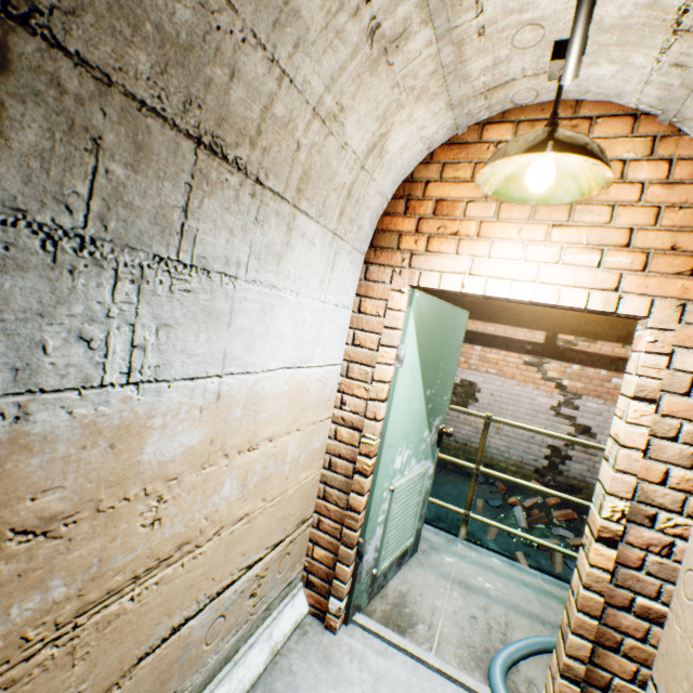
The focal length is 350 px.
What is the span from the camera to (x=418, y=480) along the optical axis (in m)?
2.64

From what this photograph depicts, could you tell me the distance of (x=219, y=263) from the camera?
1.11m

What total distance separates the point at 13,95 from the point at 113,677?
1536mm

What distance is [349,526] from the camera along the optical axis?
6.73ft

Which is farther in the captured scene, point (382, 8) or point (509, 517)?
point (509, 517)

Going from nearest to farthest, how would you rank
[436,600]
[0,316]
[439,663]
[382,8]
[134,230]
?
[0,316] → [134,230] → [382,8] → [439,663] → [436,600]

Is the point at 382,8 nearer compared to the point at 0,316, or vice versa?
the point at 0,316

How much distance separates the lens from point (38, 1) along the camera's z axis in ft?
1.98

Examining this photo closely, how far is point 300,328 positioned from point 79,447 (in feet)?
3.10

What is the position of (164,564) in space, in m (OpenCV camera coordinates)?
(-0.61, 0.73, 1.16)

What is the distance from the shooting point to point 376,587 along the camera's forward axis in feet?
7.94

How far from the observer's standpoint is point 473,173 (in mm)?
1798

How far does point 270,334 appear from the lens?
1.42m

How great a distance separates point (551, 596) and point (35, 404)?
3625mm

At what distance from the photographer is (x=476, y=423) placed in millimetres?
6281

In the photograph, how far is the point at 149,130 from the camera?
825 mm

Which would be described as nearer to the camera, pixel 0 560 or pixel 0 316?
pixel 0 316

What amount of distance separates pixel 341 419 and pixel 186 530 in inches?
41.5

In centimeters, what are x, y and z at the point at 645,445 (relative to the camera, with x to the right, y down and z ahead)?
(129, 43, 150)

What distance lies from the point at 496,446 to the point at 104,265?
257 inches

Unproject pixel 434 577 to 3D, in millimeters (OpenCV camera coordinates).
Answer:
(700, 1833, 2748)

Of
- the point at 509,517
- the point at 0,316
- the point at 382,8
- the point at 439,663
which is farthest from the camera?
the point at 509,517

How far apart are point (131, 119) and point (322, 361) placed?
129 centimetres
